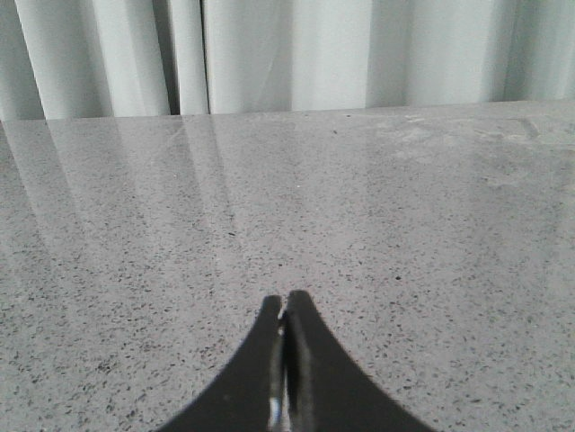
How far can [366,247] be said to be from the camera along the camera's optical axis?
0.999 ft

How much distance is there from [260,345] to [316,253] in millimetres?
216

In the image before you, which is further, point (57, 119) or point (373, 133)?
point (57, 119)

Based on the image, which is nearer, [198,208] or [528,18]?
[198,208]

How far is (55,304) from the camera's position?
26.6 cm

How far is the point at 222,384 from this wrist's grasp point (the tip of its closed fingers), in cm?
4.5

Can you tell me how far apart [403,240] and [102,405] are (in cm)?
20.8

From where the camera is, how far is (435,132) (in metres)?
0.526

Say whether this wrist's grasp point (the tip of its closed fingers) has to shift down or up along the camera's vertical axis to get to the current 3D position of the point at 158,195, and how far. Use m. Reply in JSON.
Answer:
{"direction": "up", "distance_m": 0.041}

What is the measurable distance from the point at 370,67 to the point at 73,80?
438 mm

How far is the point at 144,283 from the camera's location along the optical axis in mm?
280

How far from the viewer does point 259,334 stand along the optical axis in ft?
0.297

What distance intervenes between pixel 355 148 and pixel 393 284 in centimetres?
25.3

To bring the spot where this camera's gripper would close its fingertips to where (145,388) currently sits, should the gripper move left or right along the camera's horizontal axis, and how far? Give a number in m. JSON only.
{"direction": "left", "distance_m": 0.067}

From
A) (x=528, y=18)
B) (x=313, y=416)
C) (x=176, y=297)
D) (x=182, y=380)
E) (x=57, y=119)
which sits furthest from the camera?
(x=57, y=119)

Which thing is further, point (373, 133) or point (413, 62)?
point (413, 62)

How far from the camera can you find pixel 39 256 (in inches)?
12.53

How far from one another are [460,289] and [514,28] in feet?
1.668

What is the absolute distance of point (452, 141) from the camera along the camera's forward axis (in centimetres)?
49.3

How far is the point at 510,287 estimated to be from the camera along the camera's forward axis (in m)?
0.257

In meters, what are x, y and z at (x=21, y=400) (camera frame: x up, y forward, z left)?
(-0.089, 0.204, 0.120)

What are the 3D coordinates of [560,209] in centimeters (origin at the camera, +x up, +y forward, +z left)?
(-0.3, 33.9, -20.9)

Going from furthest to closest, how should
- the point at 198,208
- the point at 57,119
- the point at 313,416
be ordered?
the point at 57,119 > the point at 198,208 > the point at 313,416

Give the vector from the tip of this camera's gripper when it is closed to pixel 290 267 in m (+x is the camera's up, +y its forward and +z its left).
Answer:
(-0.008, 0.170, -0.001)

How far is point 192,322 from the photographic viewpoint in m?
0.244

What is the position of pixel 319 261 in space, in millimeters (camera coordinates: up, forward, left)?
(-37, 291, -23)

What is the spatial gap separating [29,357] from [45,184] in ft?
0.861
